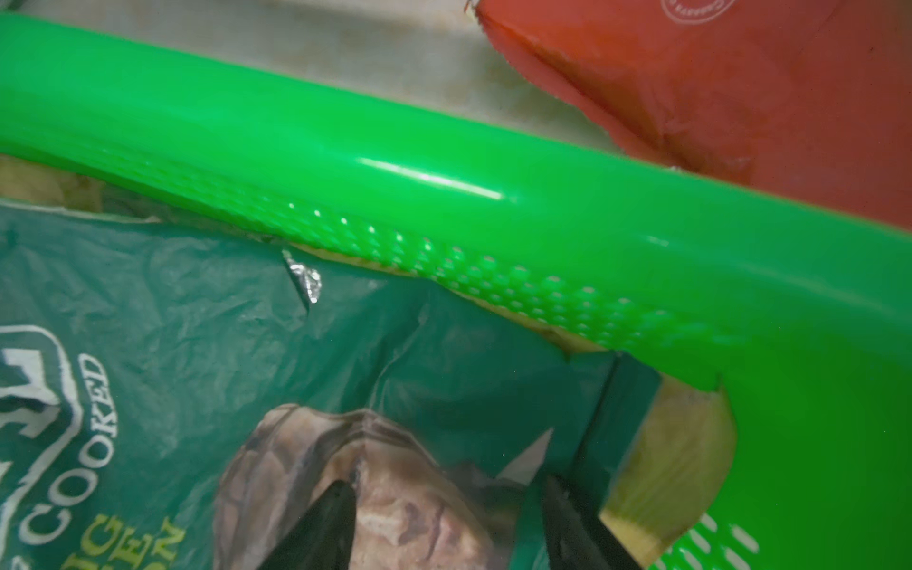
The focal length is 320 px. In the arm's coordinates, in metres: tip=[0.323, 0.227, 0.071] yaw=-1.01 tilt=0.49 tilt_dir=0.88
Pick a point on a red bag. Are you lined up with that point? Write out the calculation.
Red bag: at (761, 93)
Spot straight below the gripper: (453, 479)
Offset right in the image ≈ 0.100 m
Offset up in the image ≈ 0.118 m
Image right, in the arm's axes = (cos(yaw), sin(yaw)) = (cos(-1.01), sin(-1.01)) = (0.532, -0.847)
Image up, in the arm's axes = (-sin(yaw), cos(yaw)) = (0.847, 0.532)
Move = offset right × image right + offset up × image up = 0.100 × (0.532, -0.847) + 0.118 × (0.847, 0.532) = (0.153, -0.022) m
Goal = tip + move = (0.323, 0.227) + (0.153, -0.022) = (0.476, 0.205) m
Length of the move = √(0.153² + (-0.022)²) = 0.155 m
Lined up (within 0.02 m)? 0.155 ≥ 0.02, so no
